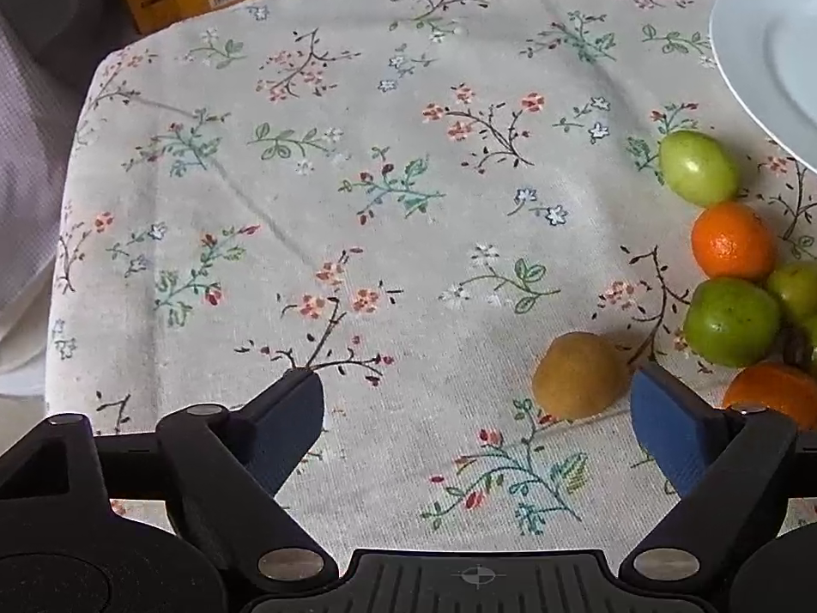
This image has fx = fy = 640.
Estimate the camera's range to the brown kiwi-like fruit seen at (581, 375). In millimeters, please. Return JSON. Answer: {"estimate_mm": 184}
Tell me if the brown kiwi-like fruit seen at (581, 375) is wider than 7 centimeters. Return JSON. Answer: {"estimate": false}
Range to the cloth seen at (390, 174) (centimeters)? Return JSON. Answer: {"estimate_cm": 26.7}
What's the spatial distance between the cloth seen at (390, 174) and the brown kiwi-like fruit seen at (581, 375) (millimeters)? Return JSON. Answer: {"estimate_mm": 125}
